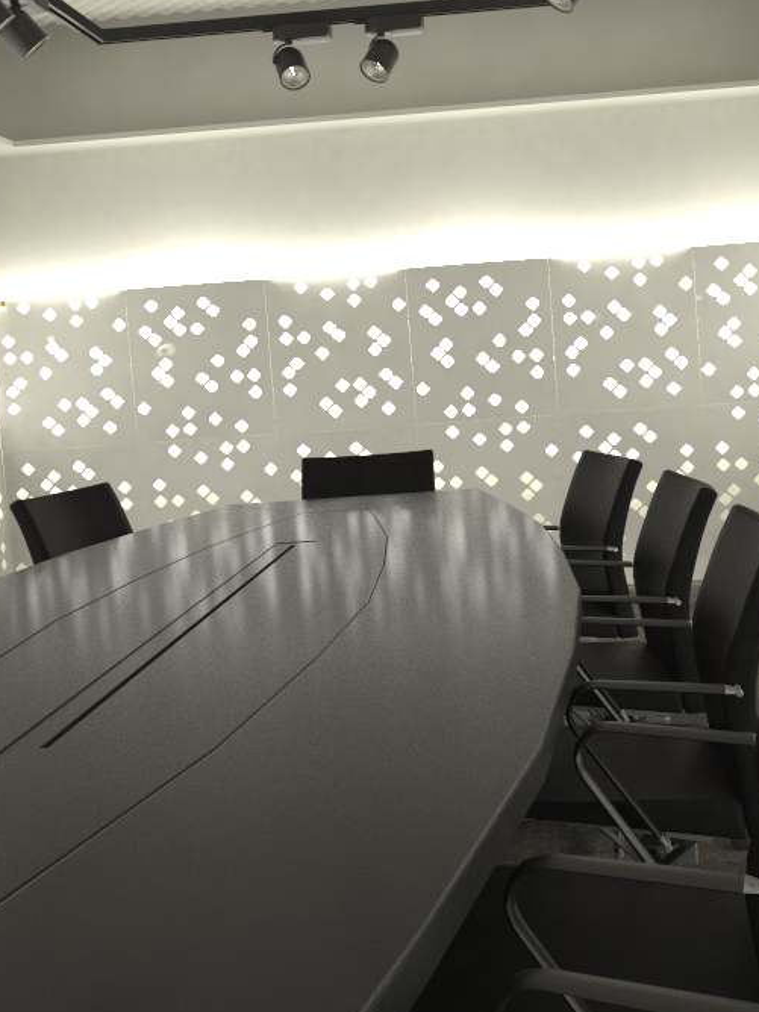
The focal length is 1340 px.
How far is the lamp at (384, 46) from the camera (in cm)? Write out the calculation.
Edge pixels: (384, 16), (384, 83)
Actual span ≈ 20.0 cm
Span in pixels = 83 - 16 = 67 px
Depth = focal length · actual span / span in pixels = 1340 · 20.0 / 67 = 400.0 cm
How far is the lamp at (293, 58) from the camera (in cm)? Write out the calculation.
Edge pixels: (300, 22), (300, 90)
Actual span ≈ 20.3 cm
Span in pixels = 90 - 22 = 68 px
Depth = focal length · actual span / span in pixels = 1340 · 20.3 / 68 = 400.0 cm
